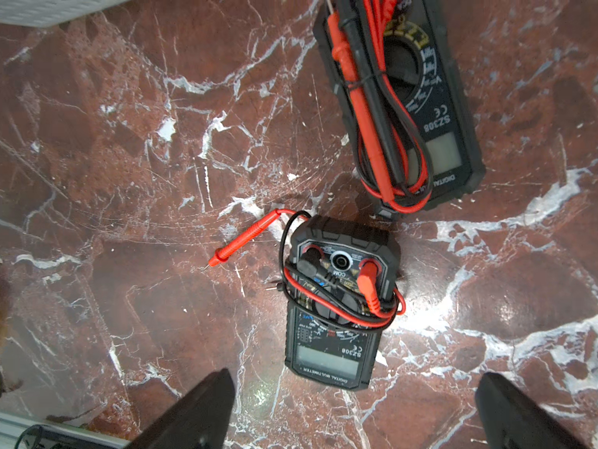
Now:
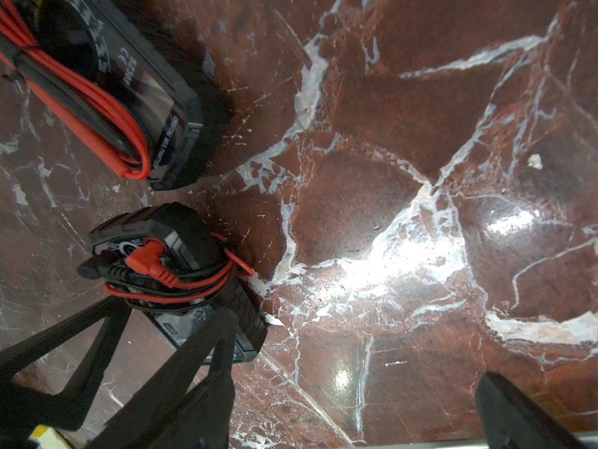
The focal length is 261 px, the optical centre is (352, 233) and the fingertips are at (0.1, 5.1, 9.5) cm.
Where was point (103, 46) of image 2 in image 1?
[425, 94]
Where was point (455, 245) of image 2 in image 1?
out of view
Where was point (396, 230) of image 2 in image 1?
[557, 335]
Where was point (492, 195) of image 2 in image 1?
out of view
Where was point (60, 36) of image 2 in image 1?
[393, 68]
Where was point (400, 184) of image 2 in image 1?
[583, 303]
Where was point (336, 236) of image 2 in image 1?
[496, 316]
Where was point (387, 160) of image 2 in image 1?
[584, 280]
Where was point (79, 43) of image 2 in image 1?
[405, 81]
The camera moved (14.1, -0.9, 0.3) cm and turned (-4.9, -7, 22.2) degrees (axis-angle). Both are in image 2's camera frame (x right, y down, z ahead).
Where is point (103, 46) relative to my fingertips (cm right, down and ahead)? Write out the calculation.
Match in image 1: (425, 94)
Lens distortion: small
Corrected for the turn = (425, 94) rotated by (4.9, 7, -22.2) degrees = (396, 34)
Parallax in x = 396 − 103 = 293 px
Pixels from centre = 396 − 352 = 44 px
Depth = (focal length × move right − pixels from centre × move ahead) ÷ parallax = (261 × 14.1 − 44 × 0.3) ÷ 293 = (3680.1 − 13.2) ÷ 293 = 3666.9 ÷ 293 = 12.5 cm
Right of the camera ≈ -12.0 cm
Down from the camera ≈ -8.4 cm
Offset = (right, down, depth) − fingertips = (-12.0, -8.4, 12.5) − (0.1, 5.1, 9.5) = (-12.1, -13.5, 3.0) cm
Would the fingertips close on that exact spot? no
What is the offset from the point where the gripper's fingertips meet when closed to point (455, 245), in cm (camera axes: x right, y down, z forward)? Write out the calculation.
Match in image 1: out of view, so can't triangulate
Depth by eye ≈ 14.9 cm
Right of the camera = (x − centre x) × depth ÷ focal length = (455 − 352) × 14.9 ÷ 261 = 5.9 cm
Down from the camera = (y − centre y) × depth ÷ focal length = (245 − 233) × 14.9 ÷ 261 = 0.7 cm
Offset = (right, down, depth) − fingertips = (5.9, 0.7, 14.9) − (0.1, 5.1, 9.5) = (5.8, -4.4, 5.4) cm
Would the fingertips close on that exact spot? no
